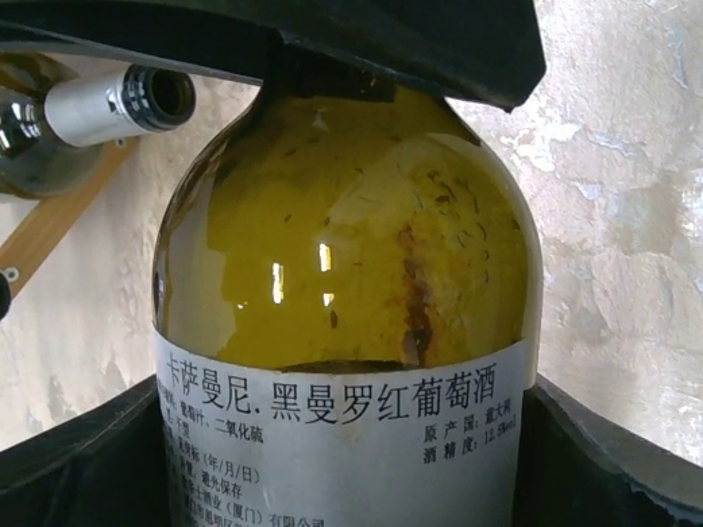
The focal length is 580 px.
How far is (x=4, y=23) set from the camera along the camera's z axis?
82 mm

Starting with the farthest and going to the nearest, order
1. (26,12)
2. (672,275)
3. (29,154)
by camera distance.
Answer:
1. (29,154)
2. (672,275)
3. (26,12)

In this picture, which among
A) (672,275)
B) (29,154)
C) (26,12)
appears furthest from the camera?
(29,154)

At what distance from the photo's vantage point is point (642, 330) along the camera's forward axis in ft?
0.71

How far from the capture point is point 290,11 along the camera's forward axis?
0.221ft

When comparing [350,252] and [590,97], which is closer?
[350,252]

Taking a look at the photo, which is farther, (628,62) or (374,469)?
(628,62)

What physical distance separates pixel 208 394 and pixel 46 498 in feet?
0.09

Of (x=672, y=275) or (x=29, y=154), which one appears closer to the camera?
(x=672, y=275)

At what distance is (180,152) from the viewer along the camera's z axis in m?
0.36

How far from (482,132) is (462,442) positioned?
0.18m

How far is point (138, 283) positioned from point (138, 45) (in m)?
0.32

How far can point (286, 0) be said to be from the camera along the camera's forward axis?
0.215 feet

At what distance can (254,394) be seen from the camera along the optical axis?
86mm

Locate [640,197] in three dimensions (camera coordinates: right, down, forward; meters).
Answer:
(0.110, -0.025, 0.214)

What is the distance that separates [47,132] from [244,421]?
0.24 metres

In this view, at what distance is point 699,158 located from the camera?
0.20m

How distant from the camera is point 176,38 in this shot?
3.92 inches

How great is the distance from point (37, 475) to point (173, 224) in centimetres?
4.3

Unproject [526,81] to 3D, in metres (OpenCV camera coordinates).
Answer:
(0.033, -0.034, 0.107)

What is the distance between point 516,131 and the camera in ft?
0.79

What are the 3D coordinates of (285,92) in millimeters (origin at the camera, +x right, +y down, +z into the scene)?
(-11, -29, 99)

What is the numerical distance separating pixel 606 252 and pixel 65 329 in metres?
0.40
